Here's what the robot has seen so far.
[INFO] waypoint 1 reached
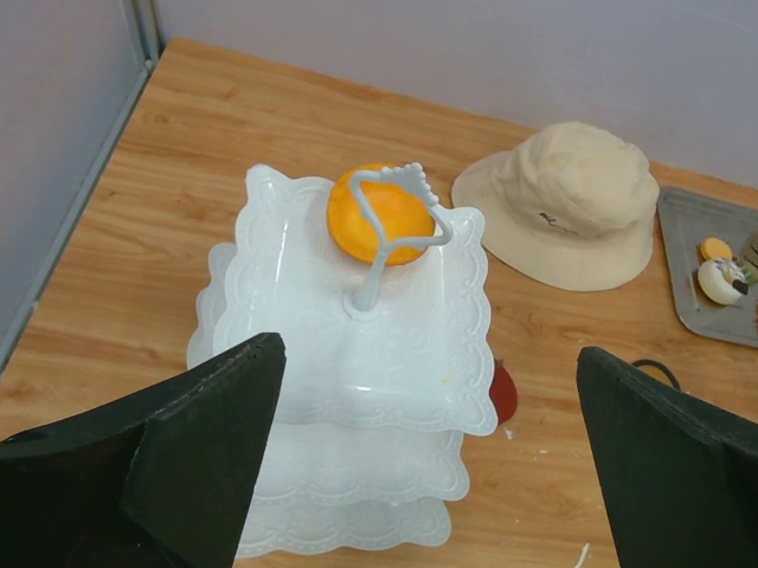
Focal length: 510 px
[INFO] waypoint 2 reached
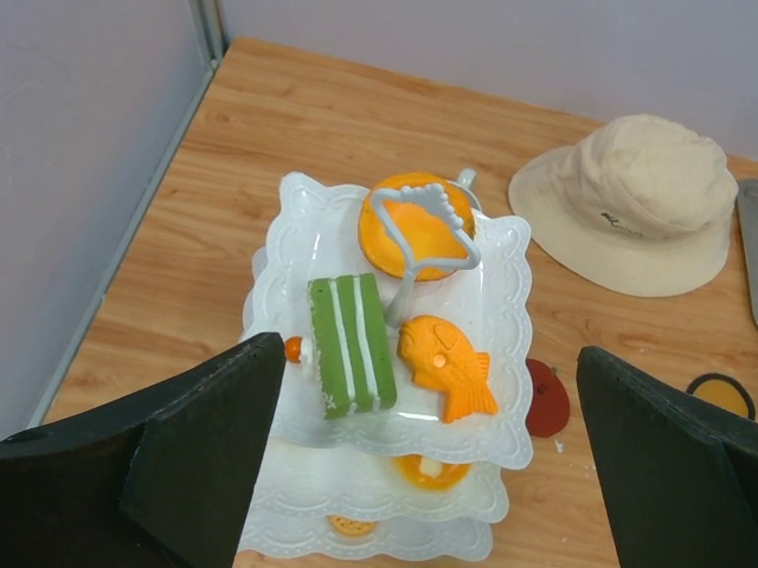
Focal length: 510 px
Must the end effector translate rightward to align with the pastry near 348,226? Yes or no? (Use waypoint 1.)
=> No
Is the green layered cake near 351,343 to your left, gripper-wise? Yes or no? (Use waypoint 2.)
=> Yes
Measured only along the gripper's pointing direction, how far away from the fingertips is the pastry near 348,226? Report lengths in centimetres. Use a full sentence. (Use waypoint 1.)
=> Depth-wise, along the approach, the pastry near 348,226 lies in front of the fingers by 12.0 cm.
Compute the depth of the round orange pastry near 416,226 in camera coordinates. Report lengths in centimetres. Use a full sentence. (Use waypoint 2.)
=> From where the picture was taken, the round orange pastry near 416,226 is about 27.1 cm away.
